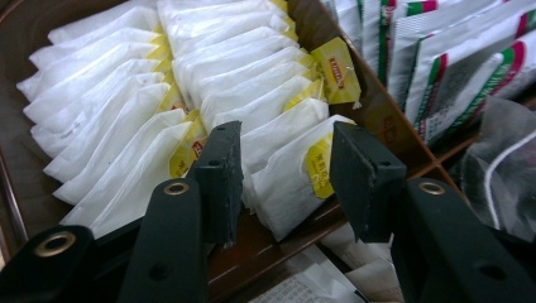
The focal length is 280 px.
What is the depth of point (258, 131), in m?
0.115
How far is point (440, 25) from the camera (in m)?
0.107
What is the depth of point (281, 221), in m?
0.111
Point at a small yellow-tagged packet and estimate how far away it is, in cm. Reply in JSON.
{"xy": [331, 54], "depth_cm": 12.3}
